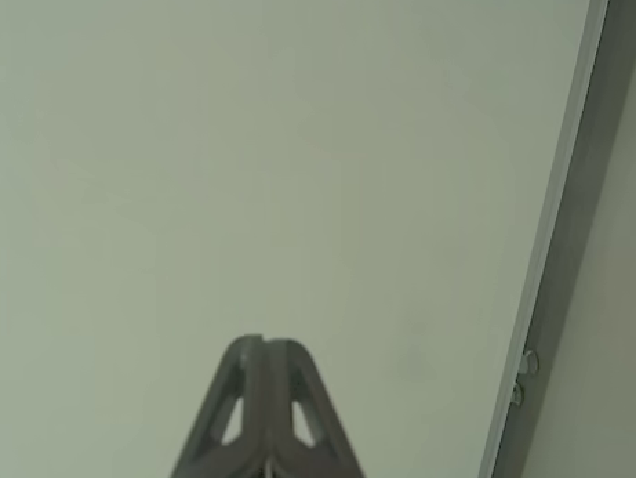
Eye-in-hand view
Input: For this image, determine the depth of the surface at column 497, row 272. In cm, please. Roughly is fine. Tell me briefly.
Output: The camera sees the surface at column 497, row 272 at a depth of 85 centimeters.
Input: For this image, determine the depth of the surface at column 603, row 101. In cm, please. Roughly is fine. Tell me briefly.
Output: The camera sees the surface at column 603, row 101 at a depth of 81 centimeters.
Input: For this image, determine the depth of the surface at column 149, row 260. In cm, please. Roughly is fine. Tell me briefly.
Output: The camera sees the surface at column 149, row 260 at a depth of 76 centimeters.
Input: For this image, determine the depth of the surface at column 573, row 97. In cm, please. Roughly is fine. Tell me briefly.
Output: The camera sees the surface at column 573, row 97 at a depth of 78 centimeters.
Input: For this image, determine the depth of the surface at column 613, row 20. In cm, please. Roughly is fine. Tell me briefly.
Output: The camera sees the surface at column 613, row 20 at a depth of 78 centimeters.
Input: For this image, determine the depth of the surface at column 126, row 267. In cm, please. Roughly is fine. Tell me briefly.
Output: The camera sees the surface at column 126, row 267 at a depth of 76 centimeters.
